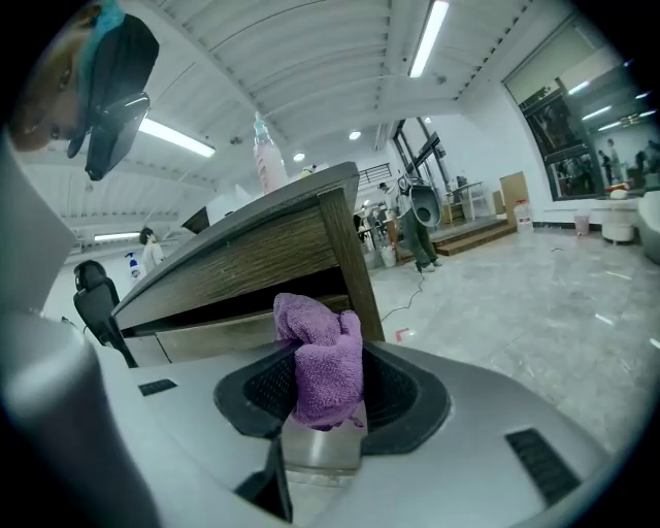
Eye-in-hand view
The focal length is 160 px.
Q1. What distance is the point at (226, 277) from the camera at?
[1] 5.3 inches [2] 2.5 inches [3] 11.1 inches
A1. 1

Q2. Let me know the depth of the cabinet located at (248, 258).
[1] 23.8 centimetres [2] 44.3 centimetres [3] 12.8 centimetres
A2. 3

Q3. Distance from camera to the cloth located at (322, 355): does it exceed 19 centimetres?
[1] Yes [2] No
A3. 2

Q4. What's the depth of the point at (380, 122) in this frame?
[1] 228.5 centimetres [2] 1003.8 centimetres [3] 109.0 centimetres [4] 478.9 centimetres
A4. 1

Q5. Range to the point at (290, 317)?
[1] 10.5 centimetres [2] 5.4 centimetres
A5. 1

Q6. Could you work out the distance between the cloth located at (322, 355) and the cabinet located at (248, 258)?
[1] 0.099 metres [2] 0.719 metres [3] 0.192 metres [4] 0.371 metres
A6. 1

